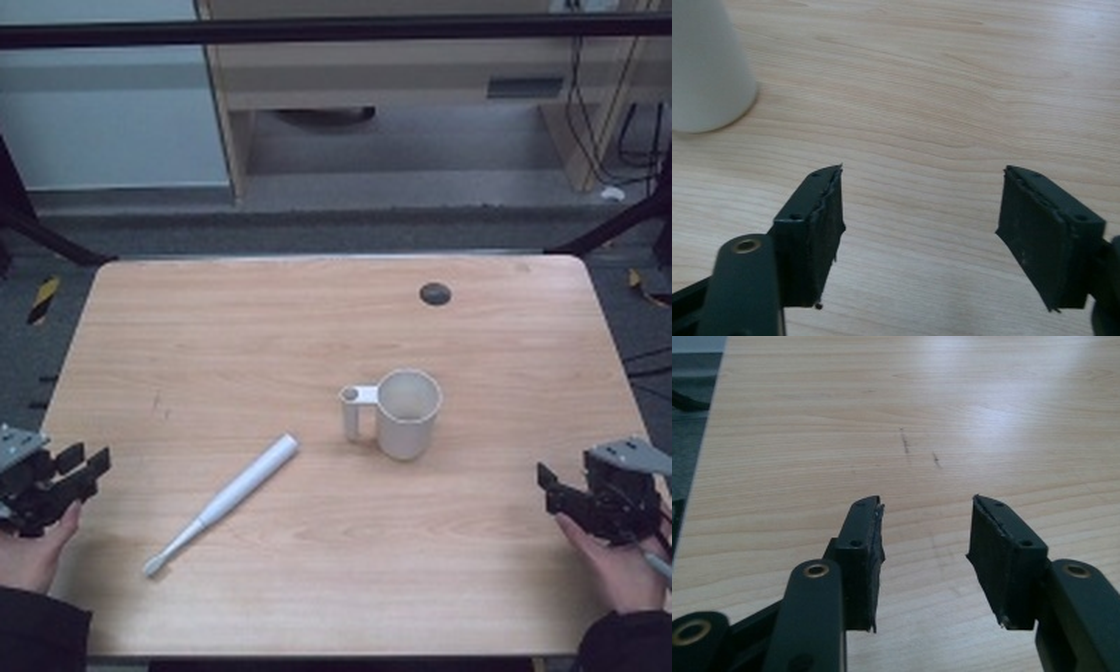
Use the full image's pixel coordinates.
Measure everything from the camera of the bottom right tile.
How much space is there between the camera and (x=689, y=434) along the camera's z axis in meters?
1.099

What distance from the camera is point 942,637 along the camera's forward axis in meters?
0.156

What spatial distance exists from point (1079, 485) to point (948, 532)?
120 millimetres

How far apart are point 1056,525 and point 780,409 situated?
0.773 feet

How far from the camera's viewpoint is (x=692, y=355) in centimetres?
131.3

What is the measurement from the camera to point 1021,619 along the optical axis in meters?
0.077

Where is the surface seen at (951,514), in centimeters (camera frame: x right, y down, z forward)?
(3.7, 0.7, 20.6)

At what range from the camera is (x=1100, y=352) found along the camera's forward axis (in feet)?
1.280

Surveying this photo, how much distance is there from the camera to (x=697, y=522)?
185 mm

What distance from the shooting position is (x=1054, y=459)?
250 millimetres

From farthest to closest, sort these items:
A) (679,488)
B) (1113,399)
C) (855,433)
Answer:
1. (679,488)
2. (1113,399)
3. (855,433)

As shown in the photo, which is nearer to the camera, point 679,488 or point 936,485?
point 936,485

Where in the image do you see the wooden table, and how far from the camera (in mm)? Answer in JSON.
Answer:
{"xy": [948, 399], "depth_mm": 290}

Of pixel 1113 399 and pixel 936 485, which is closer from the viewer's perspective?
pixel 936 485

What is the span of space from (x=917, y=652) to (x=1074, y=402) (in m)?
0.292

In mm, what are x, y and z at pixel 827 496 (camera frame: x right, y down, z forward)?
(-46, -5, 206)

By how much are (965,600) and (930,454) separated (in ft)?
0.384

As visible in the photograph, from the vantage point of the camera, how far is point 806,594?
0.205 ft
